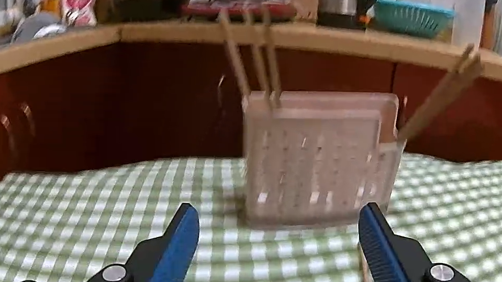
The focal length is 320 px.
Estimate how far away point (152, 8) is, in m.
0.897
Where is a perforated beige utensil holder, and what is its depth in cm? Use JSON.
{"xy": [321, 156], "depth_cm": 33.1}
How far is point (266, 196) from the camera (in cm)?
34.4
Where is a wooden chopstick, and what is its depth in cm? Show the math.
Location: (231, 45)
Edges: (220, 10), (246, 97)
Span in the image = √((246 - 220)² + (97 - 10)²) = 91 px
Physical span ≈ 10.0 cm
Depth = focal length × physical span / span in the image = 320 × 10.0 / 91 = 35.2 cm
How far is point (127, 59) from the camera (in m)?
0.821
